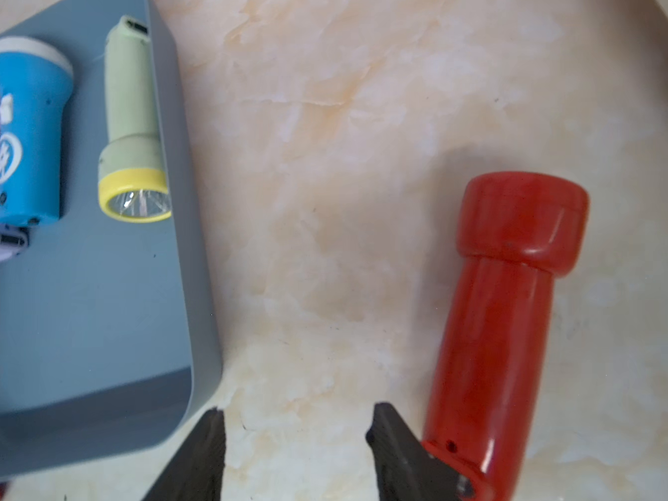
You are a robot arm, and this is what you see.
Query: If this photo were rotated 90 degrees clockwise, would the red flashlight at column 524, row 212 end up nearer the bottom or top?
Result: bottom
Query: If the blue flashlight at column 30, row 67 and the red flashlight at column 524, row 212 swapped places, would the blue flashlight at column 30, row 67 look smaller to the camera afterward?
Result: no
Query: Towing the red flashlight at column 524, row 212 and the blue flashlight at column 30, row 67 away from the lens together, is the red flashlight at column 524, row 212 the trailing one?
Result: yes
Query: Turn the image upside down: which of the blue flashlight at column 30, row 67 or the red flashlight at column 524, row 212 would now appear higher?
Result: the red flashlight
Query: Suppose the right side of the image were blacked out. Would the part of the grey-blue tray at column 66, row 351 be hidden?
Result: no
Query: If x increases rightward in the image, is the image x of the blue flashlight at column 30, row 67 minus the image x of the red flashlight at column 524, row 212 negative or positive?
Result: negative
